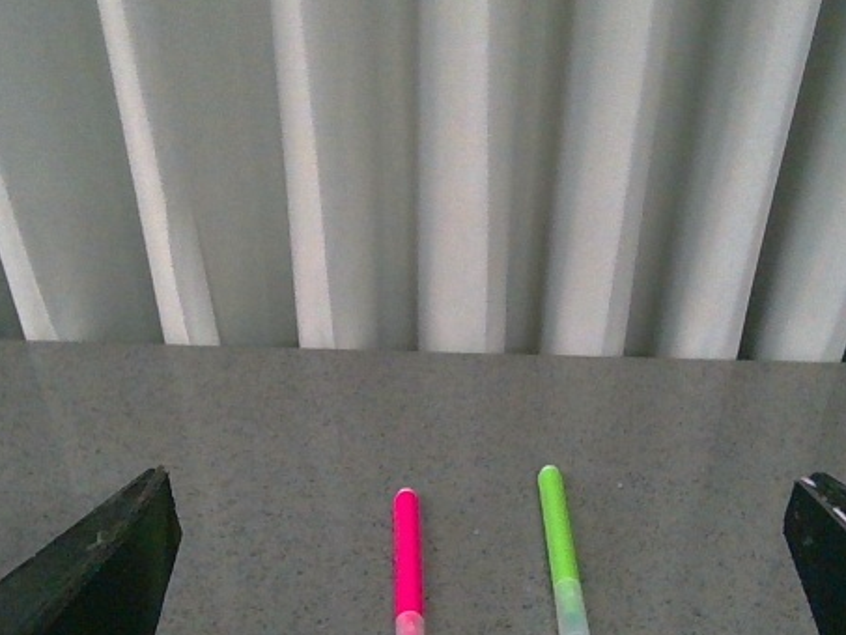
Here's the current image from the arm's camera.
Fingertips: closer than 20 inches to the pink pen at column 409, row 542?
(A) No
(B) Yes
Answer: B
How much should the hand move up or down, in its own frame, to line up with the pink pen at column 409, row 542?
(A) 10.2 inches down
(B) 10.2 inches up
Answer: A
